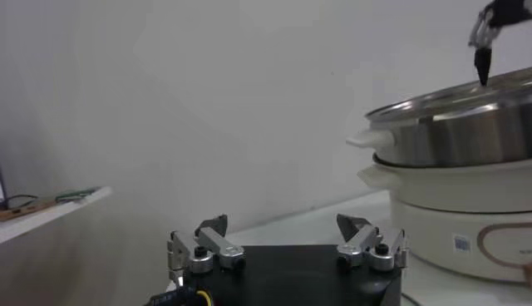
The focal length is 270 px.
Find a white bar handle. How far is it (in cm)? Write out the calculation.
Position in the image: (371, 138)
Opposite edges: (347, 139), (394, 139)
Size in pixels = 394 - 347 = 47 px
Real size: about 7.0 cm
Distance = focal length * real size / size in pixels = 270 * 7.0 / 47 = 40.2 cm
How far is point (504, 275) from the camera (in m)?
0.303
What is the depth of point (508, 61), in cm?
67.1
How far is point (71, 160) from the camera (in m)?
0.727
